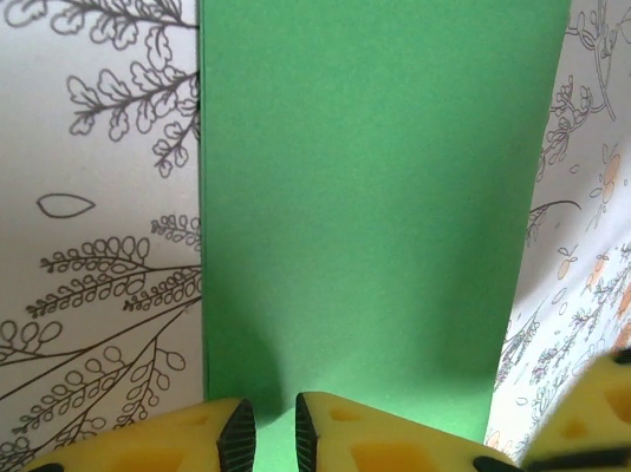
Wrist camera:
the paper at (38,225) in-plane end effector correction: Left by 30mm / up by 48mm
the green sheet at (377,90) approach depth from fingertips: 22mm
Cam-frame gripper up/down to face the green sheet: Up
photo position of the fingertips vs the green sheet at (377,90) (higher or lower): Lower
